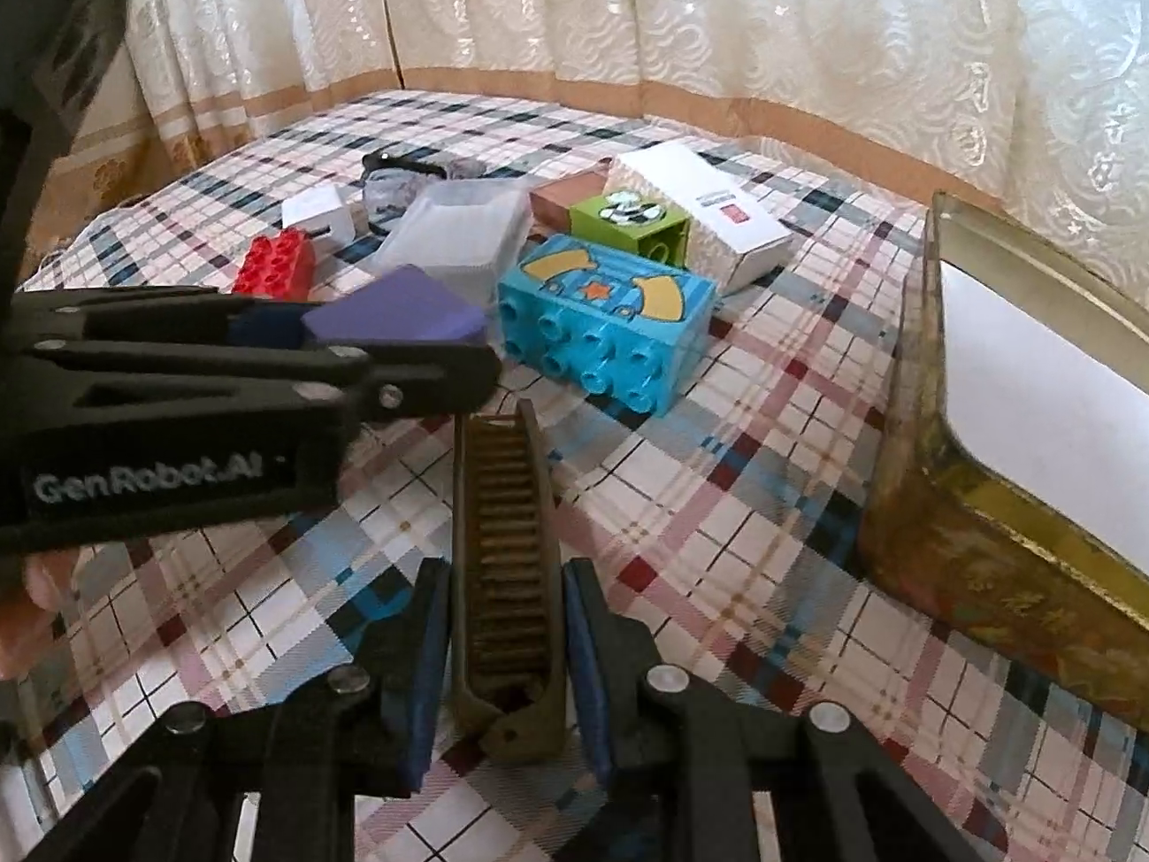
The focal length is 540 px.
Teleop here, how wide is the brown comb so I can set the jaws? Roughly is fine. Spell it out.
one inch
i need the depth for the brown comb
Roughly is fine. Spell it out.
five inches
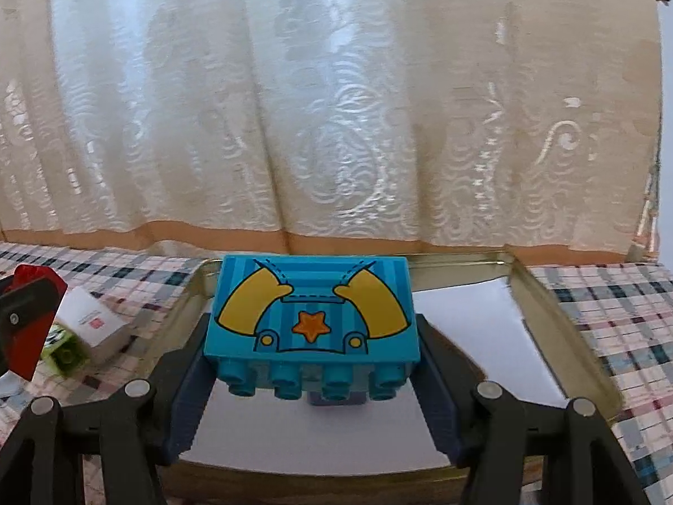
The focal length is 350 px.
i need the depth for the blue brick
Roughly is fine. Spell it out.
four inches
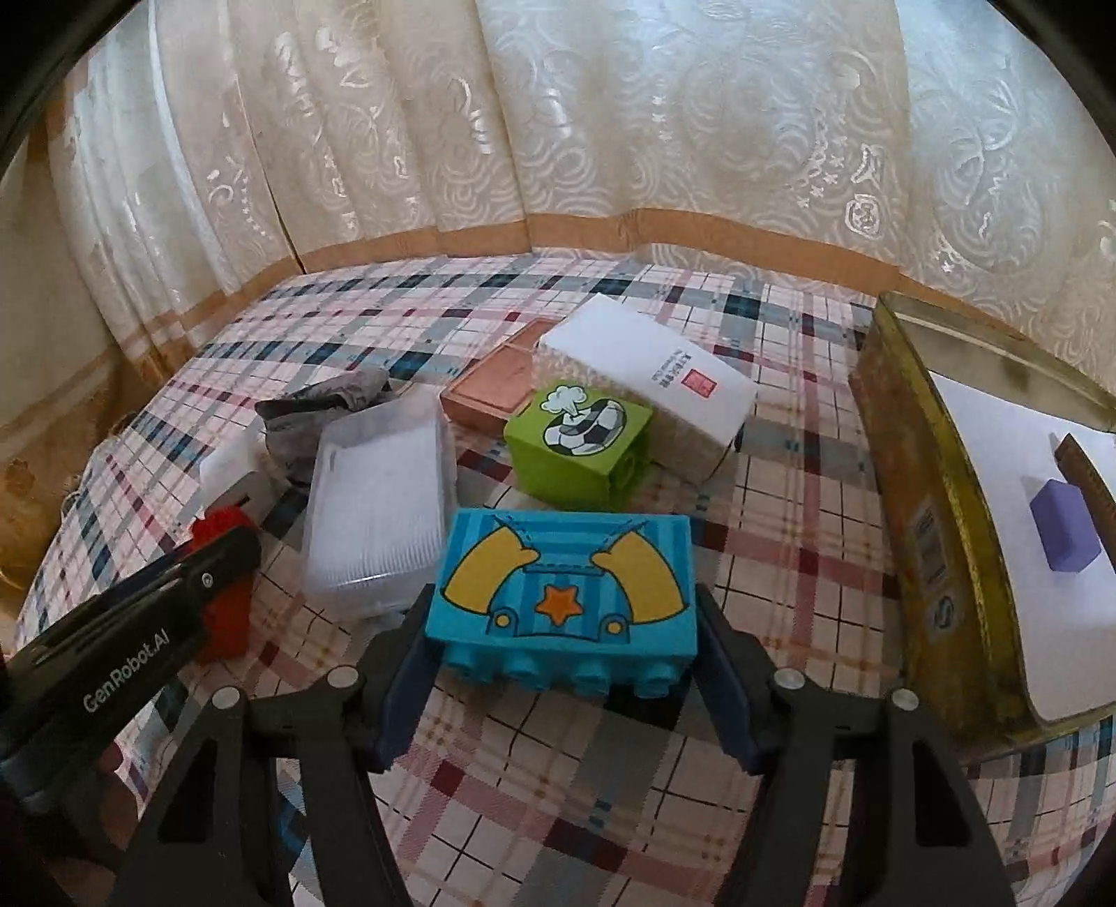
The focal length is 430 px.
i need the depth for the football
Roughly is fine. Spell it out.
five inches
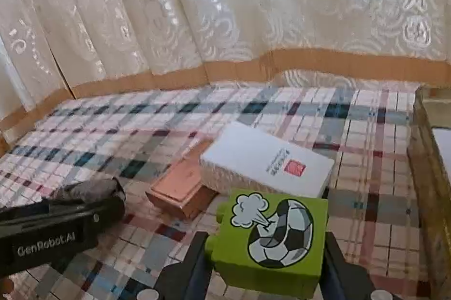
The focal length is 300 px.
i need the depth for the tray
Roughly is fine. Spell it out.
five inches
